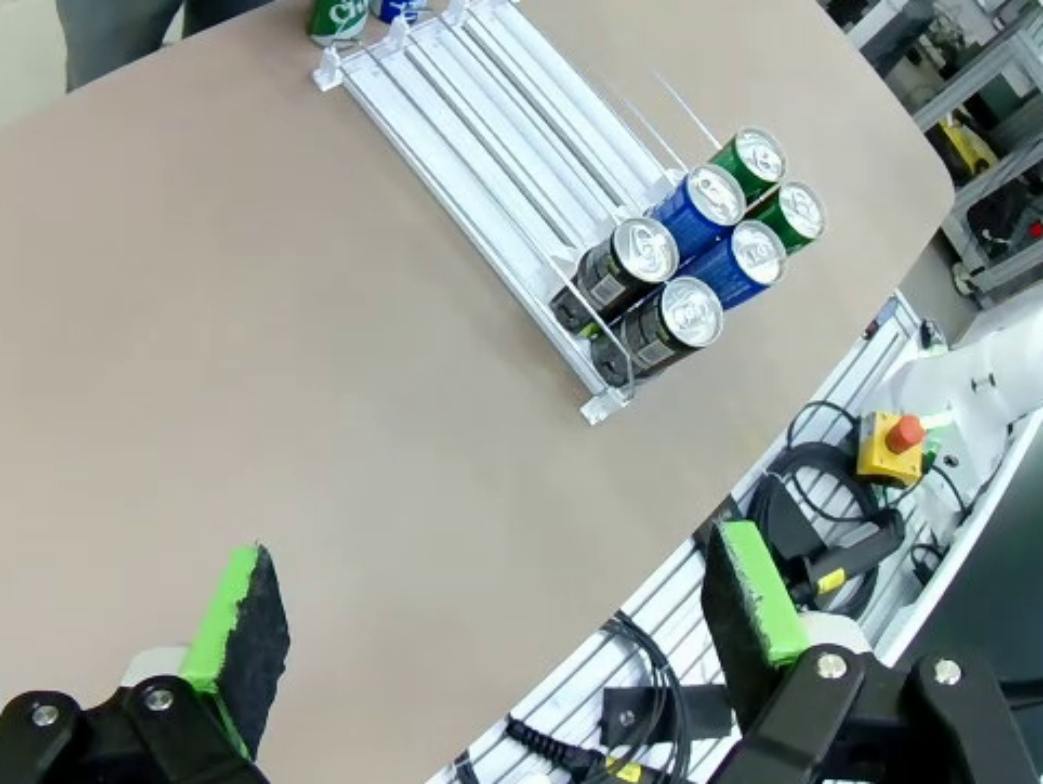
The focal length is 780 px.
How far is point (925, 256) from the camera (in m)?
2.155
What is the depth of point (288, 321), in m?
0.579
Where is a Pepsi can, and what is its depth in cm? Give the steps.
Location: (745, 265)
Edges: (721, 243), (759, 291)
Size in the image = √((759 - 721)² + (291 - 243)²) = 61 px
True size ≈ 4.5 cm
Depth = focal length · true size / size in the image = 780 · 4.5 / 61 = 57.5 cm
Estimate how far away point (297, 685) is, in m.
0.497
